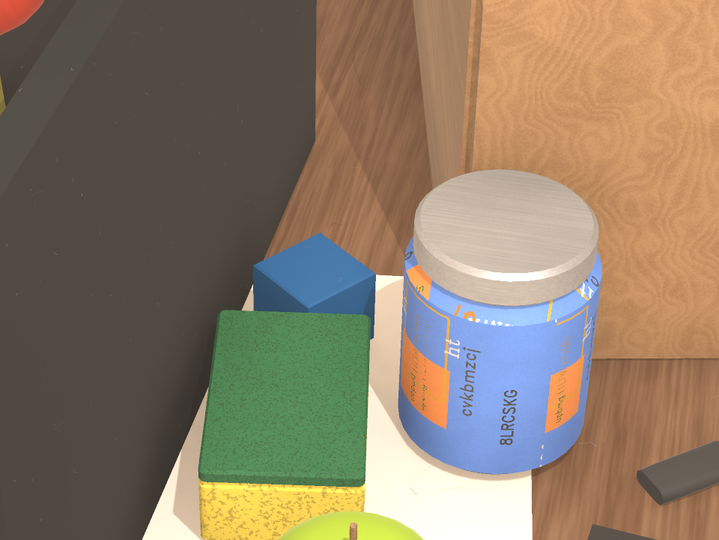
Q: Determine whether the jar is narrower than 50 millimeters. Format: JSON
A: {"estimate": false}
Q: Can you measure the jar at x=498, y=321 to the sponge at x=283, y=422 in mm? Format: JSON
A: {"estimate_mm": 88}
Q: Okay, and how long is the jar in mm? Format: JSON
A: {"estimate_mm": 115}
